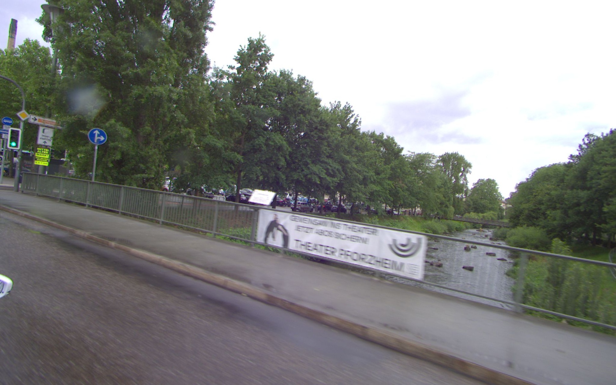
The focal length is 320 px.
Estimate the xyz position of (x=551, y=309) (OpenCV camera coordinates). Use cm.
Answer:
(1212, 523, 1587)

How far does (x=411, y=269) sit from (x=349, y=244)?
1.30m

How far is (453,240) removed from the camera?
5.60 m

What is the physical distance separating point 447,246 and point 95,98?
18701mm

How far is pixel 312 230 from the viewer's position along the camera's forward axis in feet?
23.1

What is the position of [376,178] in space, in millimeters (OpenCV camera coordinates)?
(10755, -3533, 50881)

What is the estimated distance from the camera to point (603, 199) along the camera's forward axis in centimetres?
3013

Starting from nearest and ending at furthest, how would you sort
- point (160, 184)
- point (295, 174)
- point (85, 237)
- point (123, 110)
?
point (85, 237) < point (123, 110) < point (160, 184) < point (295, 174)

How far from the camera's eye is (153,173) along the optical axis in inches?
688

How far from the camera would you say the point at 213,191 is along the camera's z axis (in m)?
25.5

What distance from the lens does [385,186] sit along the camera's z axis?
51.3m

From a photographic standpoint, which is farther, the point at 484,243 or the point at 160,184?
the point at 160,184

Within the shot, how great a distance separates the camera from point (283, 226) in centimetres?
738

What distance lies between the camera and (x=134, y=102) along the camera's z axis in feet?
58.7

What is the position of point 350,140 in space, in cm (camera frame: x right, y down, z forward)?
(488, -694, 3730)

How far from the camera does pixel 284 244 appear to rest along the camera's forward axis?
7434mm

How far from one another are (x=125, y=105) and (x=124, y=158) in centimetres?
271

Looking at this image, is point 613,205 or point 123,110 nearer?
point 123,110

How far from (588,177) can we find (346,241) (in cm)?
3877

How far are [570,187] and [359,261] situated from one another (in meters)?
47.4

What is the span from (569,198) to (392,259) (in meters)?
42.9

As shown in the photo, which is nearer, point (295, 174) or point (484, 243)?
point (484, 243)

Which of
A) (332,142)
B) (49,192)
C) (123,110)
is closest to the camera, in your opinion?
(49,192)
